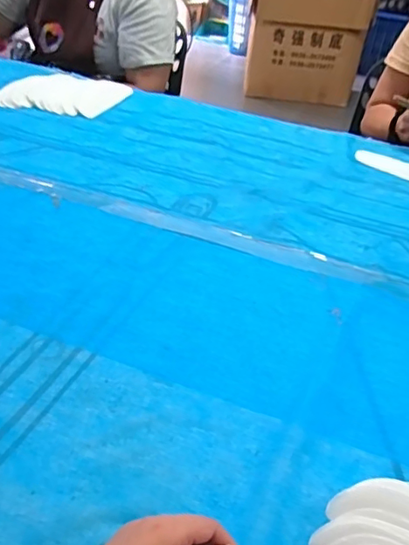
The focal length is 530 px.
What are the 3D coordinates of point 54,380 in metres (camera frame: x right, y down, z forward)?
(-0.158, 0.114, 0.543)

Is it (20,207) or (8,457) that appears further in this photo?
(20,207)

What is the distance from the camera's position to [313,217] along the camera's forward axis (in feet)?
2.841

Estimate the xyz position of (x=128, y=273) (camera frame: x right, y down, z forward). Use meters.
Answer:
(-0.101, 0.005, 0.711)

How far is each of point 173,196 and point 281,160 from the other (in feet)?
0.785

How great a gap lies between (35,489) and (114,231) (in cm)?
43.6

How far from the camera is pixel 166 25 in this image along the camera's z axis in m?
1.489

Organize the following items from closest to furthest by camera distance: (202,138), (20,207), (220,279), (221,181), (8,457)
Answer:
(8,457) < (220,279) < (20,207) < (221,181) < (202,138)

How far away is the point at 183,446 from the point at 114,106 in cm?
88.7

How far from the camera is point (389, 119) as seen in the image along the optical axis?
51.84 inches

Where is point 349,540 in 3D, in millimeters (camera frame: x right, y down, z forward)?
(118, 215, 405)

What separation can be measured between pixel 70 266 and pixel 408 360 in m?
0.433

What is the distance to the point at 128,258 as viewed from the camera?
740mm

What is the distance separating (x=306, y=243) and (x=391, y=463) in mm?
376

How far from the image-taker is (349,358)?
602 millimetres

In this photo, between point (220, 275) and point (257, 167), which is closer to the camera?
point (220, 275)

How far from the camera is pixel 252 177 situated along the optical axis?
959 mm

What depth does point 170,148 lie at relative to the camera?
1046 mm

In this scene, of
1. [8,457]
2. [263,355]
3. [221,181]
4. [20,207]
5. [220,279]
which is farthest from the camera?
[221,181]

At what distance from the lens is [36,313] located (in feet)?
2.063

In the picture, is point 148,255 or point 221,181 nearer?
point 148,255

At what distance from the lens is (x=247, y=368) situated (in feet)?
1.911

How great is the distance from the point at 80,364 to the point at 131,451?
129mm
